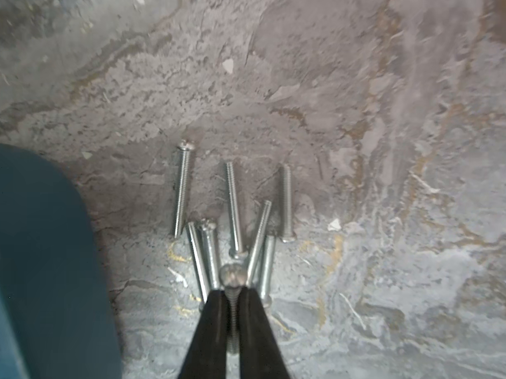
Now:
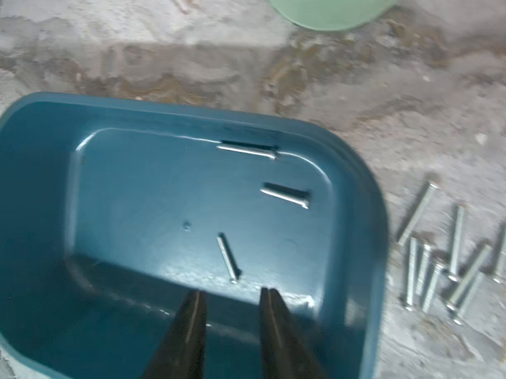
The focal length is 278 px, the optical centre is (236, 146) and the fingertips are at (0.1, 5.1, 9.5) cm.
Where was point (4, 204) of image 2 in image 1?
out of view
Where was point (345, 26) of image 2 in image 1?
out of view
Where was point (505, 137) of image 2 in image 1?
[255, 56]
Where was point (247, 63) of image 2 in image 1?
out of view
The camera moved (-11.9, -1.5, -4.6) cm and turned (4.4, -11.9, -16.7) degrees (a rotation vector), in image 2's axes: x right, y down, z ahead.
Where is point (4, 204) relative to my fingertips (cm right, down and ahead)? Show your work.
Match in image 1: out of view, so can't triangulate
Depth by eye ≈ 19.1 cm
Right of the camera ≈ -15.9 cm
Down from the camera ≈ 3.7 cm
From the fingertips = (right, down, depth) - fingertips = (-15.9, 3.7, 19.1) - (0.1, 5.1, 9.5) = (-16.0, -1.4, 9.6) cm
If I closed now, would that point be between the fingertips? no
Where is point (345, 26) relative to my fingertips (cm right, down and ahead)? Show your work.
Match in image 1: out of view, so can't triangulate
Depth by eye ≈ 18.2 cm
Right of the camera ≈ 7.2 cm
Down from the camera ≈ -7.4 cm
From the fingertips = (right, down, depth) - fingertips = (7.2, -7.4, 18.2) - (0.1, 5.1, 9.5) = (7.1, -12.5, 8.7) cm
If I closed now, would that point be between the fingertips? no
